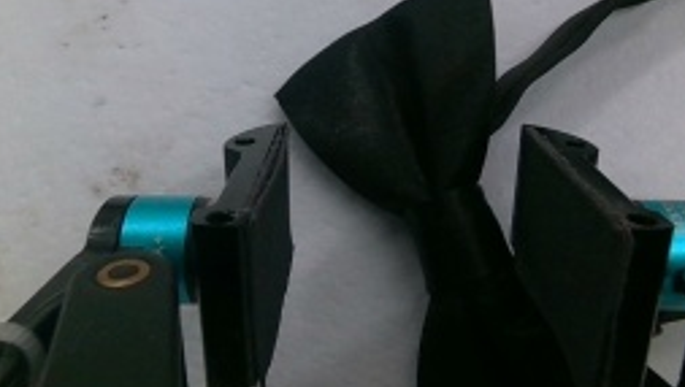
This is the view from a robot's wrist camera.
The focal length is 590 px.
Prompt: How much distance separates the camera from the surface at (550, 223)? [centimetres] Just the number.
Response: 8

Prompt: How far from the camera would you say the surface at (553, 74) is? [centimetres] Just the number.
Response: 12

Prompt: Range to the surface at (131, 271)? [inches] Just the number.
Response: 3

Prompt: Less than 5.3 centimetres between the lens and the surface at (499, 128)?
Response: No.

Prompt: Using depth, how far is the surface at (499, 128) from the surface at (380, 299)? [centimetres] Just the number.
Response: 4

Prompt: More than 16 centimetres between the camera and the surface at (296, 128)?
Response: No.

